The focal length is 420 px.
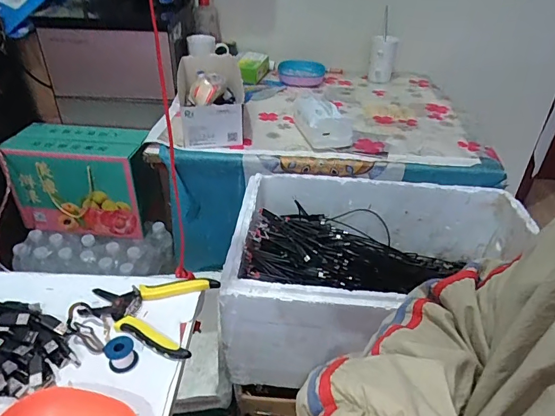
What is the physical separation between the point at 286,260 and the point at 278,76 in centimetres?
70.0

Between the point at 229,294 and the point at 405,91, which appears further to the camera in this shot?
the point at 405,91

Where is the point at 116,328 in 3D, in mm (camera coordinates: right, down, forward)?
(-189, 142, 492)

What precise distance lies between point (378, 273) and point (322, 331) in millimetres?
133

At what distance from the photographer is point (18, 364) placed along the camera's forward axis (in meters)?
0.43

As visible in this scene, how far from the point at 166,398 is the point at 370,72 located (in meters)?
1.04

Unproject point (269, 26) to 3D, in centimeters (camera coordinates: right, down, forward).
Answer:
(-2.3, -52.4, 120.6)

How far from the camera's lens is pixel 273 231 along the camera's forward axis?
672 millimetres

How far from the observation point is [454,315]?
1.162ft

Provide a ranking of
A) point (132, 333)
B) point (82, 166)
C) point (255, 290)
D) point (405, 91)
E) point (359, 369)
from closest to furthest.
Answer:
1. point (359, 369)
2. point (132, 333)
3. point (255, 290)
4. point (82, 166)
5. point (405, 91)

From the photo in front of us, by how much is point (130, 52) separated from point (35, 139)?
318 mm

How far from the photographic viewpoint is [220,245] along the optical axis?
98.7 cm

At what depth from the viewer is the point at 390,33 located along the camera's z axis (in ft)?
3.64

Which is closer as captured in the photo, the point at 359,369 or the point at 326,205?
the point at 359,369

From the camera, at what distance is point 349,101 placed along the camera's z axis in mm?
1077

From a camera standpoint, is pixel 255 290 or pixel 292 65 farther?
pixel 292 65

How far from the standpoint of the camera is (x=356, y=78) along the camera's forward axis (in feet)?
4.26

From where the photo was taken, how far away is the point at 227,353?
654 millimetres

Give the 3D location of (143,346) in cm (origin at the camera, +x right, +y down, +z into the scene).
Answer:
(-15.3, 15.9, 47.7)

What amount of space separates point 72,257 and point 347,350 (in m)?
0.74

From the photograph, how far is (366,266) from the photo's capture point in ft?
2.17

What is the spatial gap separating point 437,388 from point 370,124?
77.4cm

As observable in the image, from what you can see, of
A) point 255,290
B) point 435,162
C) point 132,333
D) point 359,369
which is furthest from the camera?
point 435,162
